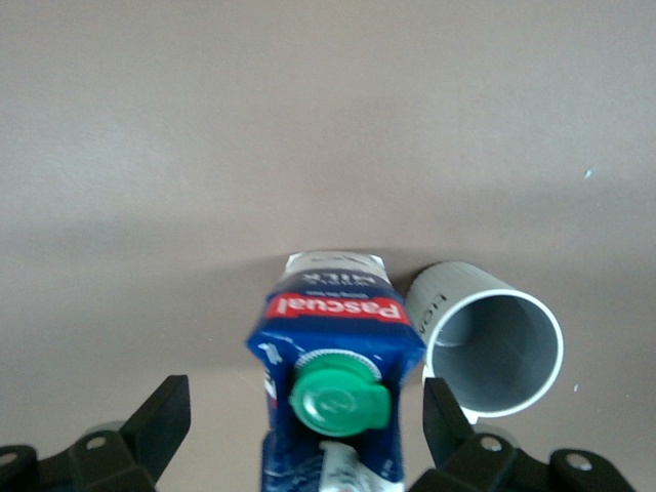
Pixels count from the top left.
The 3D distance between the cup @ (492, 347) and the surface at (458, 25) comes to 9.6 inches.
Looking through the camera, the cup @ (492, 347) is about 12.0 inches away.
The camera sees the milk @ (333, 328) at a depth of 5.9 inches.
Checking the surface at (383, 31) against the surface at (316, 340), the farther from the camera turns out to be the surface at (383, 31).
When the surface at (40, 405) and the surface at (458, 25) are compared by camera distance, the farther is the surface at (40, 405).
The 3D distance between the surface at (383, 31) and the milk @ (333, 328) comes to 9.6 inches.
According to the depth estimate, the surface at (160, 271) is 12.9 inches from the camera.
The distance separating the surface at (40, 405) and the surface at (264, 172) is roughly 11.4 inches.
